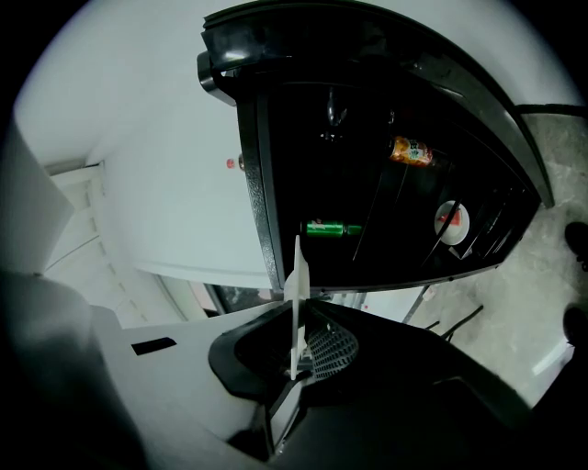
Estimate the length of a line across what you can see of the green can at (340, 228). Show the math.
Physical size ≈ 14.7 cm
Endpoints: (306, 228), (361, 228)
Size in pixels = 361 - 306 = 55 px
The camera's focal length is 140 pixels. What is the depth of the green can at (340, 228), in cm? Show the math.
Depth = focal length * physical size / size in pixels = 140 * 14.7 / 55 = 37.4 cm
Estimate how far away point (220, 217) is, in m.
0.572
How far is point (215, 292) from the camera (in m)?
1.183
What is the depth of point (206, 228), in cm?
60.0
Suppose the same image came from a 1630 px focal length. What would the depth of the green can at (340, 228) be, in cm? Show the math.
Depth = focal length * physical size / size in pixels = 1630 * 14.7 / 55 = 435.7 cm
